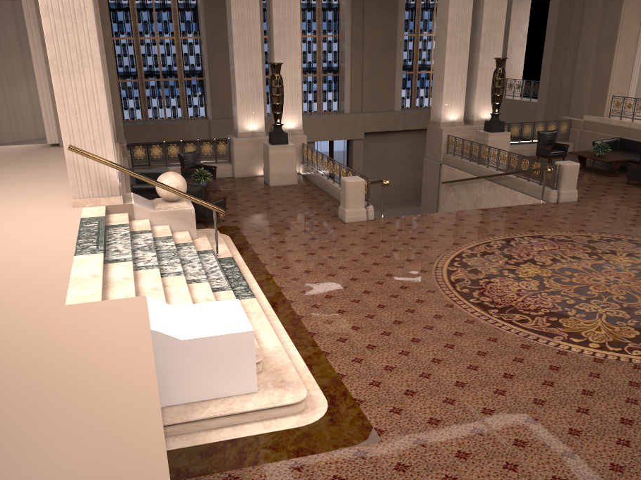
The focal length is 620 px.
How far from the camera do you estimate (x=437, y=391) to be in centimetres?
619

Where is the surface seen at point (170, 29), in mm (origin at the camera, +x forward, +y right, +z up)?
(22261, -5134, 7151)

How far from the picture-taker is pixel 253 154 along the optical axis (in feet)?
54.1

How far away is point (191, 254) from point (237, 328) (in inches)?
137

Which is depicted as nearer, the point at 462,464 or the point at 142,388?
the point at 142,388

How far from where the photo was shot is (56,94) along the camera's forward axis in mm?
9161

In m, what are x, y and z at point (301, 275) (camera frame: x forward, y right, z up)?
(9.45, -0.29, -0.55)

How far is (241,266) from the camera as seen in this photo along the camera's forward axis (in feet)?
32.5

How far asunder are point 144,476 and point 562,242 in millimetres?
9255

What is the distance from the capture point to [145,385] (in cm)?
448

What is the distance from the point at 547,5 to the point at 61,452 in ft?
88.7

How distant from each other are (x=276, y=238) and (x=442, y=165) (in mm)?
8279

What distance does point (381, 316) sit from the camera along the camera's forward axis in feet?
26.3

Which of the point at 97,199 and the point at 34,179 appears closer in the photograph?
the point at 97,199

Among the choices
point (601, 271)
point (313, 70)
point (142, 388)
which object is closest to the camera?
point (142, 388)

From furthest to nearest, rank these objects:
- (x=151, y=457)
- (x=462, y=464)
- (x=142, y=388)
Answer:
1. (x=462, y=464)
2. (x=142, y=388)
3. (x=151, y=457)

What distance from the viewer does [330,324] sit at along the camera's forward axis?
7762 millimetres

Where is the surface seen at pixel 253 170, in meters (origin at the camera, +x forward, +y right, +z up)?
(16.61, -1.75, 1.79)

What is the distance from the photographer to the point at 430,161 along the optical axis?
18.7 meters

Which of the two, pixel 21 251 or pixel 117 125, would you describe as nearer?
pixel 21 251

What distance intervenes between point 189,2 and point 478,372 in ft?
63.3

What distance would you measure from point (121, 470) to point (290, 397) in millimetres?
2463

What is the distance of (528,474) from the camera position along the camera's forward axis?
16.2 ft
